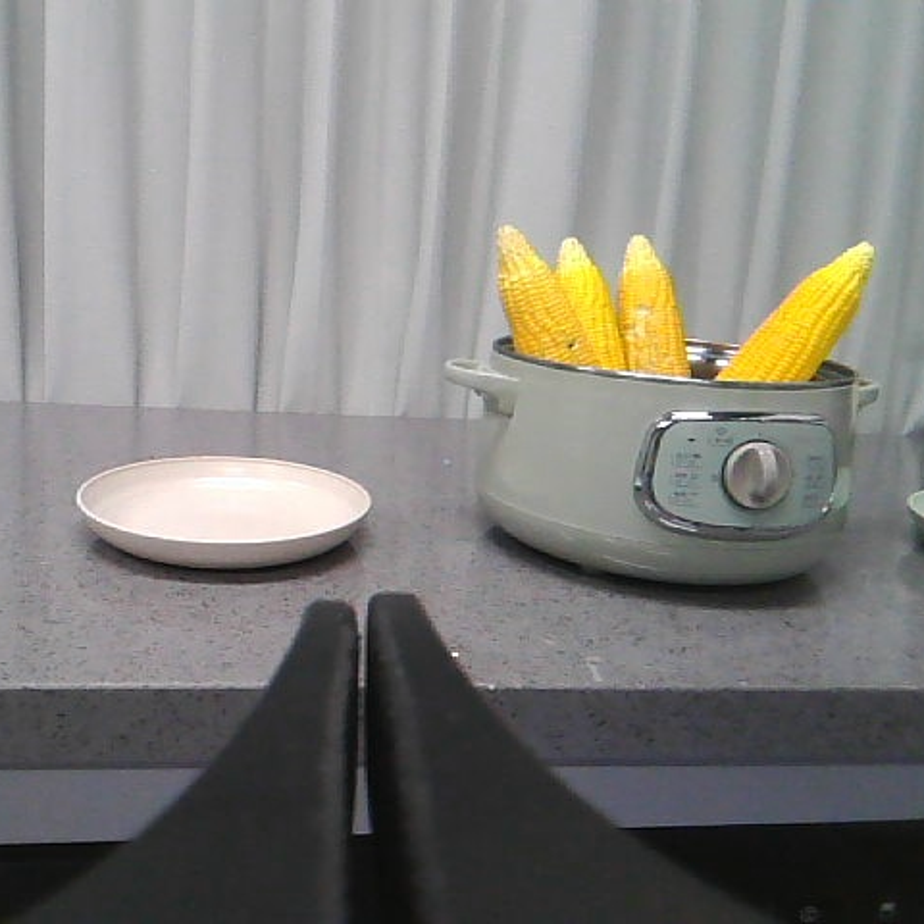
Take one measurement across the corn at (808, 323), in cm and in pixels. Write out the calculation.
True span ≈ 4.2 cm
Edges: (784, 301), (832, 345)
Span in pixels = √((832 - 784)² + (345 - 301)²) = 65 px
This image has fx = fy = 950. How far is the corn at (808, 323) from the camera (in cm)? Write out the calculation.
Depth = focal length × true span / span in pixels = 950 × 4.2 / 65 = 61.4 cm
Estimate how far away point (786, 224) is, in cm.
106.1
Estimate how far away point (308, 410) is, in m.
1.062
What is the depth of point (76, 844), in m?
0.451
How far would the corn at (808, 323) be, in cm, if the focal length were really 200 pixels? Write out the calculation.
Depth = focal length × true span / span in pixels = 200 × 4.2 / 65 = 12.9 cm
